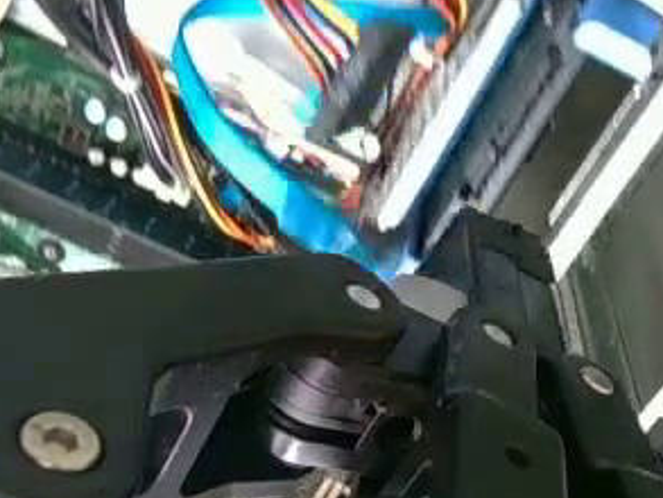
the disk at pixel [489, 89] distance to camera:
20.8 centimetres
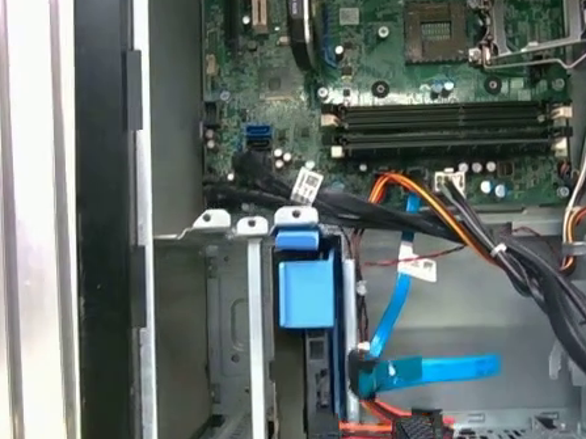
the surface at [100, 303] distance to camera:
20.0 centimetres
